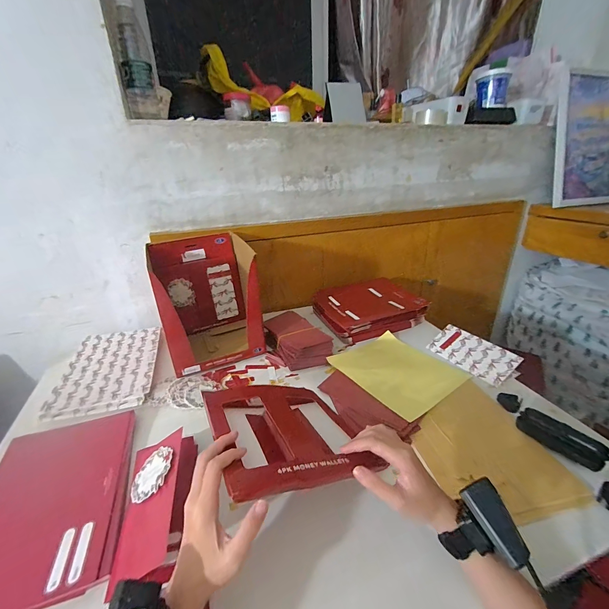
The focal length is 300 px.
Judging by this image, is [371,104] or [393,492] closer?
[393,492]

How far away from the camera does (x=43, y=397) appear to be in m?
0.574

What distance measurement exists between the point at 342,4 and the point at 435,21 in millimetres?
503

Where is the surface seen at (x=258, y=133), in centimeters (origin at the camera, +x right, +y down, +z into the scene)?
(-11.5, -42.7, 75.8)

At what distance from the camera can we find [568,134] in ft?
3.631

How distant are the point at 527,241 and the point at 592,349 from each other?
47.3cm

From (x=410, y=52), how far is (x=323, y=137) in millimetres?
1038

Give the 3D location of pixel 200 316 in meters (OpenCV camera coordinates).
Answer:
(-0.271, 0.030, 0.790)

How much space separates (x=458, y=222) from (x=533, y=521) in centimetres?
98.9

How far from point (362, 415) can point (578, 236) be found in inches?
44.17

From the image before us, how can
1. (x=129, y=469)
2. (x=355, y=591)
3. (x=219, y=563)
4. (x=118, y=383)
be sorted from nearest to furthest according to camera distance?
(x=219, y=563) → (x=355, y=591) → (x=129, y=469) → (x=118, y=383)

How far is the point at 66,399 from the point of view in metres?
0.570

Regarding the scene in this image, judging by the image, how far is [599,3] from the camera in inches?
37.19

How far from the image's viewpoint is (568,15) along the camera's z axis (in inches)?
41.74

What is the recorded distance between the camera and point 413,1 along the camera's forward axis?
1.305m

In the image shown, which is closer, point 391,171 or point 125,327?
point 125,327

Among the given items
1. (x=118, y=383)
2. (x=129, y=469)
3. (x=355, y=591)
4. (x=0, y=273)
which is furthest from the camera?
(x=0, y=273)

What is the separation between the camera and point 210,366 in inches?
26.24

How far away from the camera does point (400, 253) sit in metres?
1.055

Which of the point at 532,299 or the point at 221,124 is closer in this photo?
the point at 221,124

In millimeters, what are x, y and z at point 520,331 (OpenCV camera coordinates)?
(937, 117, 1319)

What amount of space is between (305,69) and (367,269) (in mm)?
941

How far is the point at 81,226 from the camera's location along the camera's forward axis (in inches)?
27.12
